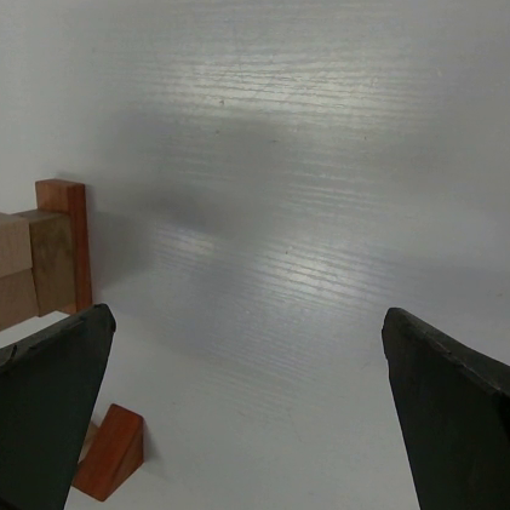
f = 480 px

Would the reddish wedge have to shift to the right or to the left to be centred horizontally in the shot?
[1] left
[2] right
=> [2]
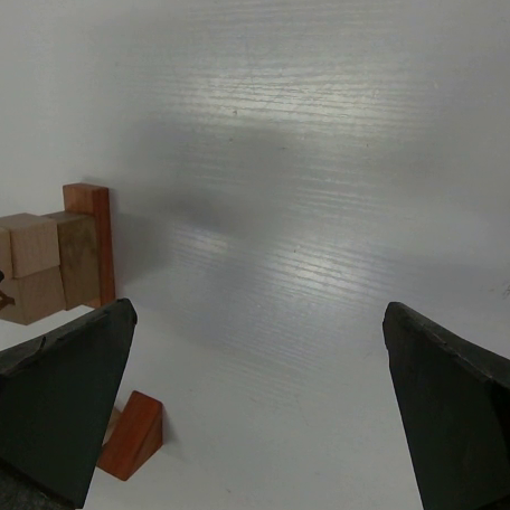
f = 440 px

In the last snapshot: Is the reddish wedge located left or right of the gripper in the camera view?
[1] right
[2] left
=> [2]
